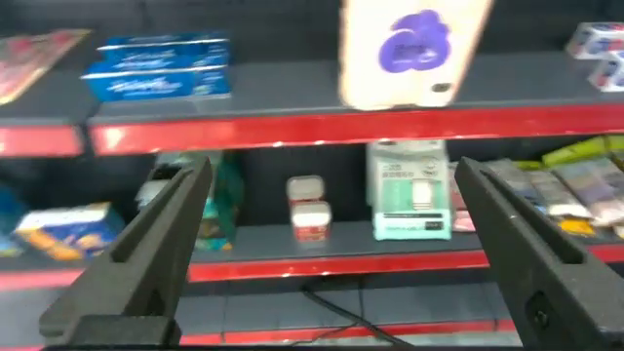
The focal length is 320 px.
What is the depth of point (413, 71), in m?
0.39
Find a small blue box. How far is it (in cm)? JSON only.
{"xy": [180, 76], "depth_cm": 42.3}
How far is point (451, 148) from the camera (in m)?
0.87
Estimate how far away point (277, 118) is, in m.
0.42
